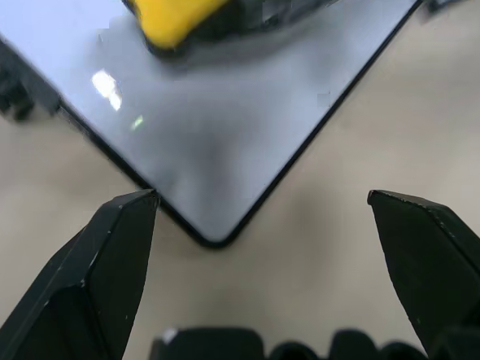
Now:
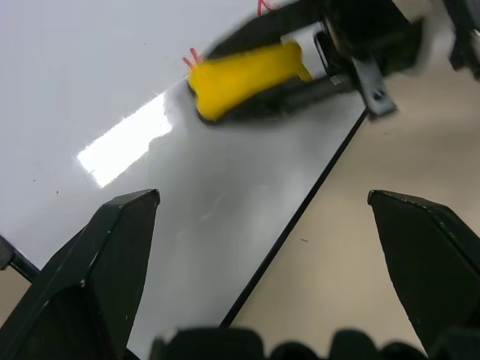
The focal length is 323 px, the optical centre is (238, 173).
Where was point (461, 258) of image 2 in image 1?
on the gripper
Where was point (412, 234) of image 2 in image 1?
on the gripper
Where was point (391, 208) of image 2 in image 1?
on the gripper
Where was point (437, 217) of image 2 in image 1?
on the gripper
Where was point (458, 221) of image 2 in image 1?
on the gripper
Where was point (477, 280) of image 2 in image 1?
on the gripper
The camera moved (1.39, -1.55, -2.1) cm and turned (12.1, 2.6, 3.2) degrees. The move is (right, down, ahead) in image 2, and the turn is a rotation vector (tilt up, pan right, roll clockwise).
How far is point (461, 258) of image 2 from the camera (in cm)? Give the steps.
In image 1: it moves with the camera, so can't triangulate
Depth ~ 6.4 cm
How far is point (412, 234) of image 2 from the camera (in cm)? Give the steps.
In image 1: it moves with the camera, so can't triangulate
Depth ~ 8.0 cm
